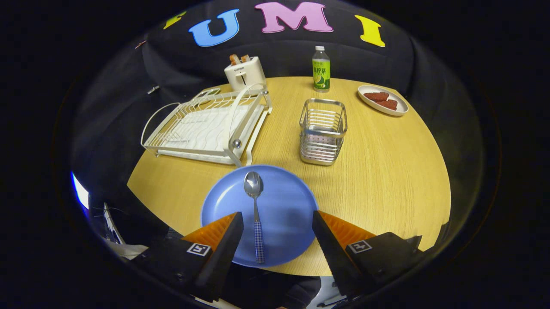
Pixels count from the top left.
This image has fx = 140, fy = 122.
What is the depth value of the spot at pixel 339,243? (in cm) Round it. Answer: 8 centimeters
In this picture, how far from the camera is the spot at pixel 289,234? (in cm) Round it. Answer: 18 centimeters
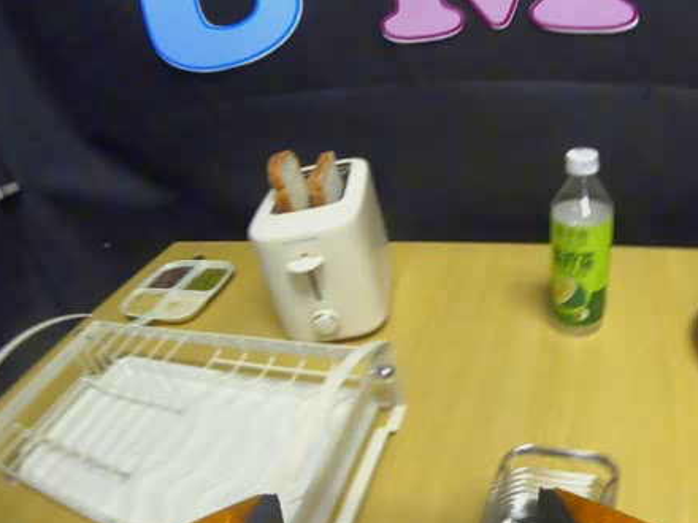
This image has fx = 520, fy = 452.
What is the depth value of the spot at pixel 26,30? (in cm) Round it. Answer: 82 centimeters
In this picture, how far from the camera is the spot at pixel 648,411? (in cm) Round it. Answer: 38 centimeters
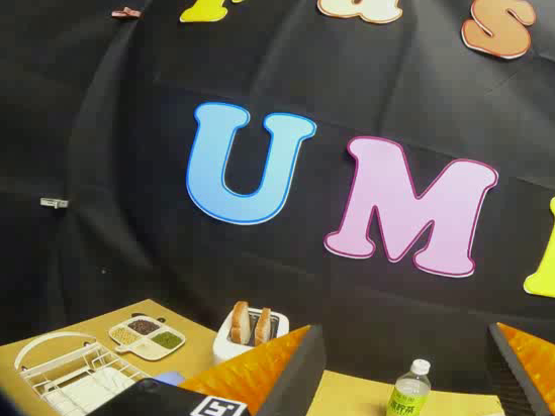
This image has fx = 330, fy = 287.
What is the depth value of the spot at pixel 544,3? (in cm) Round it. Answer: 53 centimeters
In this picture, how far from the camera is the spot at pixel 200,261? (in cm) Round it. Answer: 87 centimeters
